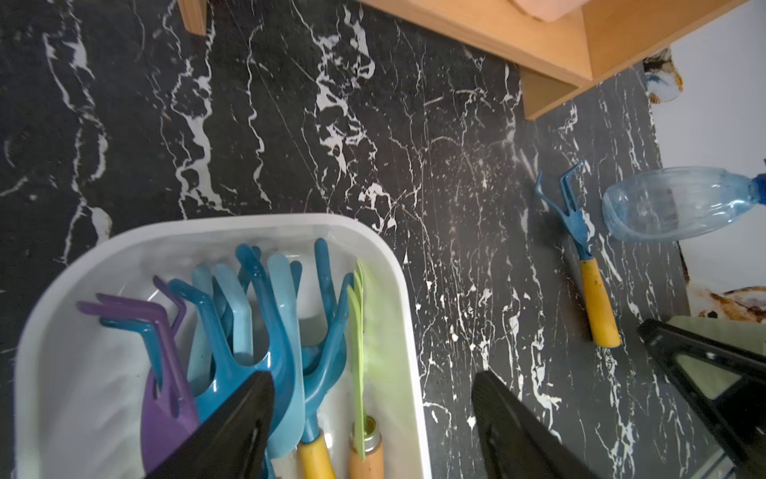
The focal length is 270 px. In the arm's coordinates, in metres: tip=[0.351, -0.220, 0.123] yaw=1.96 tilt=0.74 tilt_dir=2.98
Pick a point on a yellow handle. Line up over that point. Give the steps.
Yellow handle: pixel (605, 331)
Where the gripper would land: (326, 343)
Offset right in the picture ≈ 0.332 m
Offset up in the picture ≈ -0.025 m, ignoring height (the point only appears above the landing spot because of the viewpoint)
Picture right, in the arm's axes = (cos(yaw), sin(yaw)) = (cos(1.96), sin(1.96)) = (-0.379, 0.925)
Picture up, in the arm's axes = (-sin(yaw), cos(yaw)) = (-0.925, -0.379)
Move = offset right × picture right + offset up × picture up = 0.332 × (-0.379, 0.925) + (-0.025) × (-0.925, -0.379) = (-0.103, 0.317) m
Target = tip + move = (0.351, -0.220) + (-0.103, 0.317) = (0.248, 0.097) m
Distance to move = √((-0.103)² + 0.317²) = 0.333 m
Lined up already (within 0.02 m)? 0.333 ≥ 0.02, so no
